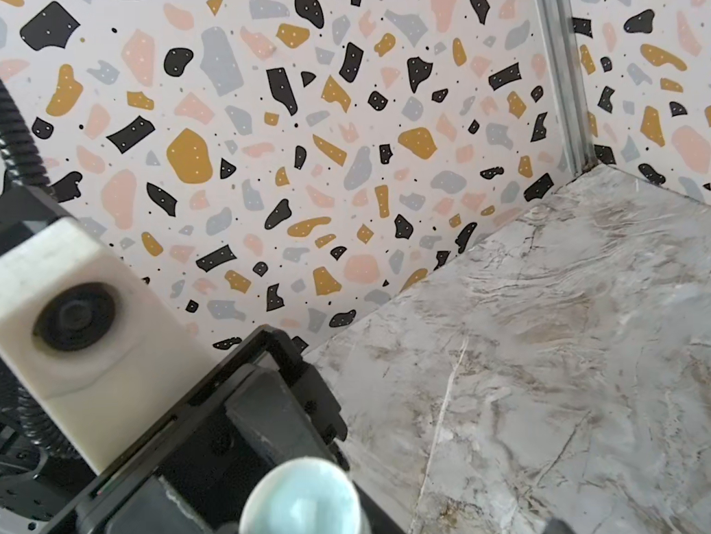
(1) Work out how far point (217, 318) is from the camera's viewpoint.
a: 0.320 m
b: 0.486 m
c: 0.738 m
Solution: c
(2) So how much further back is point (149, 272) than point (44, 260), then?
a: 0.887 m
b: 0.567 m
c: 0.363 m
Solution: b
(3) Relative to the camera, is point (200, 131) farther off than point (351, 301)?
a: Yes
b: No
Solution: b
(4) What distance separates point (526, 493) from the camera?
a: 0.226 m
b: 0.069 m
c: 0.410 m
d: 0.125 m
Solution: c
